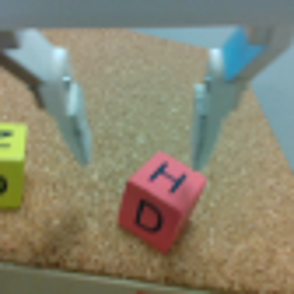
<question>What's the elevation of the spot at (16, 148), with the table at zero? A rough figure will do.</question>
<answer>about 36mm</answer>
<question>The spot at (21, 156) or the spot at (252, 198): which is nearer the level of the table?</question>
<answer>the spot at (252, 198)</answer>
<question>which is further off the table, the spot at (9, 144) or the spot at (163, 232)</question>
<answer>the spot at (9, 144)</answer>
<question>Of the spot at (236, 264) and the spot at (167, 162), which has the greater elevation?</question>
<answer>the spot at (167, 162)</answer>
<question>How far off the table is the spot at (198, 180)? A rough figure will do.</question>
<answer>about 37mm</answer>
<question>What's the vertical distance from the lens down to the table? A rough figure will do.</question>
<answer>about 160mm</answer>
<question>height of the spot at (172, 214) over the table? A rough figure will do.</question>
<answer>about 31mm</answer>
